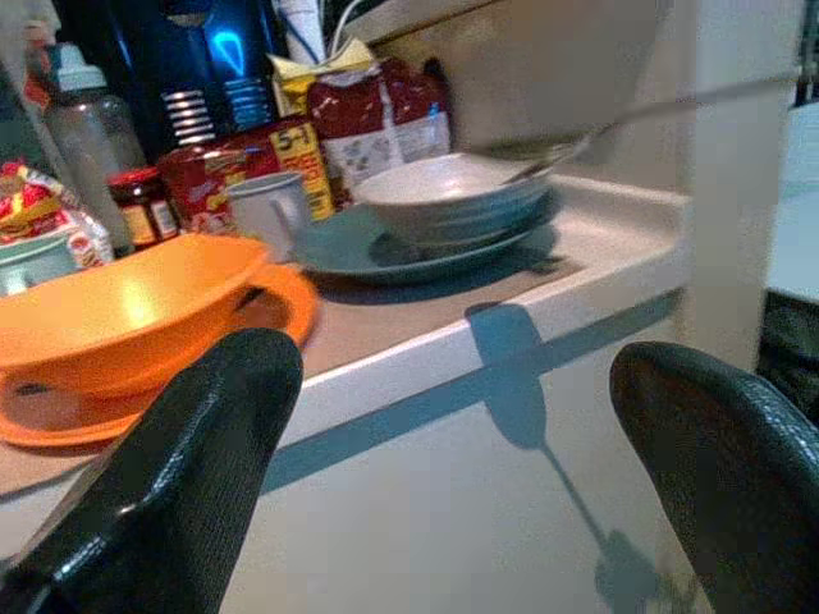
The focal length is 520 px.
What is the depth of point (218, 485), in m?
0.07
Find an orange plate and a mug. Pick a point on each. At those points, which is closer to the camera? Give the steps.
Orange plate: pixel (106, 354), depth ≈ 25.1 cm
Mug: pixel (269, 205), depth ≈ 48.1 cm
Depths: 25.1 < 48.1
Answer: orange plate
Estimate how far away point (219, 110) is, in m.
0.72
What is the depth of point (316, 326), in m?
0.35
